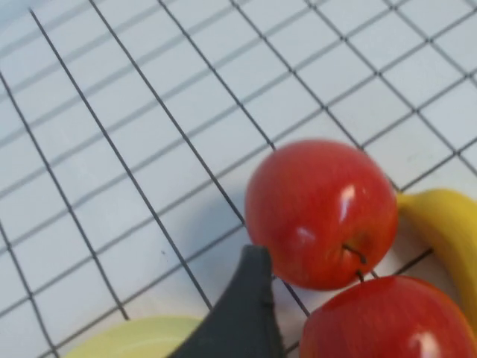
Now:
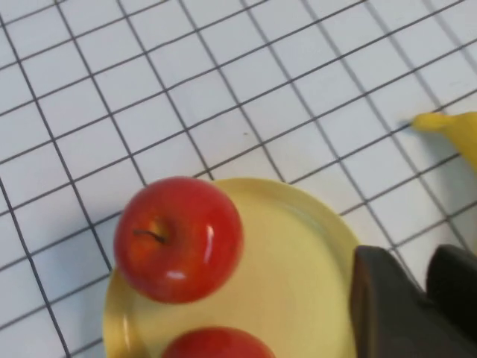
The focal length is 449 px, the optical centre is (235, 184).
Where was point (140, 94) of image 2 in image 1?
[49, 215]
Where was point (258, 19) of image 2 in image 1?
[182, 112]
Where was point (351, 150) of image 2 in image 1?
hidden
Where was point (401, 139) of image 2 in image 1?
hidden
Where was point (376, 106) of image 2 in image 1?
hidden
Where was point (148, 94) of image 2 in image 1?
[58, 214]
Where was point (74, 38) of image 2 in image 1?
out of view
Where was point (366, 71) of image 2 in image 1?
hidden
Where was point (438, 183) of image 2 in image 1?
hidden
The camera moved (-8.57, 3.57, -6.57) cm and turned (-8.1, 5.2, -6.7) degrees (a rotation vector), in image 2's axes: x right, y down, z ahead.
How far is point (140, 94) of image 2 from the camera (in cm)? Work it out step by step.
Same point in image 1: (49, 215)
Lens distortion: small
Without the rotation = (49, 215) rotated by (8.1, -5.2, 6.7) degrees = (0, 126)
Shift in x = 0 - 140 = -140 px
Pixels from centre = 0 - 235 = -235 px
Depth = (focal length * move right - pixels from centre * move ahead) / shift = (449 * (-8.57) - (-235) * (-6.57)) / (-140) = (-3847.93 - 1543.95) / (-140) = -5391.88 / (-140) = 38.5 cm
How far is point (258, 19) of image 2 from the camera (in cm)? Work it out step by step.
Same point in image 1: (182, 112)
Lens distortion: small
Without the rotation = (182, 112) rotated by (8.1, -5.2, 6.7) degrees = (151, 35)
Shift in x = 151 - 258 = -107 px
Pixels from centre = 151 - 235 = -84 px
Depth = (focal length * move right - pixels from centre * move ahead) / shift = (449 * (-8.57) - (-84) * (-6.57)) / (-107) = (-3847.93 - 551.88) / (-107) = -4399.81 / (-107) = 41.1 cm
